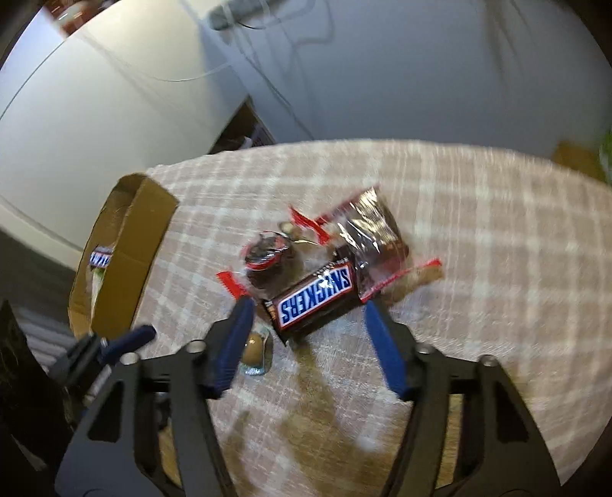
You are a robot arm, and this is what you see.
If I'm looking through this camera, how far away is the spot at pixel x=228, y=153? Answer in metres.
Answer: about 0.290 m
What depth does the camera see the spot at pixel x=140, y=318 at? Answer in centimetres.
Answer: about 23.3 cm
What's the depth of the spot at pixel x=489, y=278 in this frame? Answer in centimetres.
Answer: about 12.3 cm
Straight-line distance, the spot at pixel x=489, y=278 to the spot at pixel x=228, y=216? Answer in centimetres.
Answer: about 23.8 cm
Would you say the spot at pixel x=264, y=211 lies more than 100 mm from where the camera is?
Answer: yes
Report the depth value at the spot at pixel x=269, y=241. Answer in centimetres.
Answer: about 16.8 cm
